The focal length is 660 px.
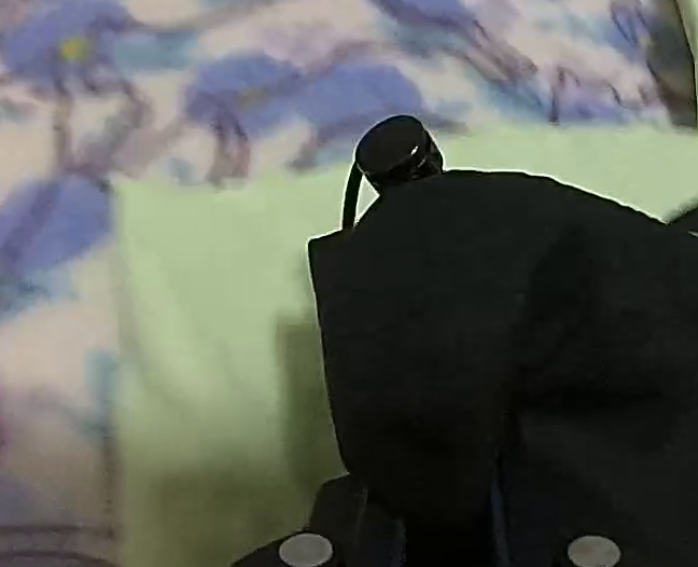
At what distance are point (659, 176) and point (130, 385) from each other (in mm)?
167

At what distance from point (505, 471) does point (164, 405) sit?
0.076m

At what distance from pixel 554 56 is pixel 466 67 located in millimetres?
40

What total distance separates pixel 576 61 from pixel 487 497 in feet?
0.670

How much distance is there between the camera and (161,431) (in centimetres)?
13.7

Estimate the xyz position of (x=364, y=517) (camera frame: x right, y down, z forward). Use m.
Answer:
(0.002, 0.034, 0.091)

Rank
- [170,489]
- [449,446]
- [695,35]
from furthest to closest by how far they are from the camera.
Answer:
[695,35]
[170,489]
[449,446]

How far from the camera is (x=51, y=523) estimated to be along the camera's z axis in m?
0.142

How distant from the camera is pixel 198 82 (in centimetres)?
21.7

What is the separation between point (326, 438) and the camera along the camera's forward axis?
144 millimetres

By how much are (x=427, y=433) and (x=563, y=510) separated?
0.93 inches

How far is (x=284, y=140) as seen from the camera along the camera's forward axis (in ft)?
0.685

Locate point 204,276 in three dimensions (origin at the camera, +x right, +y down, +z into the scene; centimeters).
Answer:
(-3.5, -0.2, 15.8)

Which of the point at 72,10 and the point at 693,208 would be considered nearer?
the point at 693,208

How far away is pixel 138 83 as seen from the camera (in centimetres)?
21.5

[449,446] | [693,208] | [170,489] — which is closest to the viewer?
[449,446]

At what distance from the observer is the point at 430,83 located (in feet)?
0.746

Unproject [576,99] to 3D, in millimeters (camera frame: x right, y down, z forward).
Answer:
(85, -70, 234)

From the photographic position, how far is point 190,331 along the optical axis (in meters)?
0.150

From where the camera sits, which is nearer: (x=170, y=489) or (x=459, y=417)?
(x=459, y=417)

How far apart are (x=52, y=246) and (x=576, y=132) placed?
168mm

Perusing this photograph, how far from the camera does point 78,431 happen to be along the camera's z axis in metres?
0.155

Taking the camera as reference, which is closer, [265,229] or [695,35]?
[265,229]
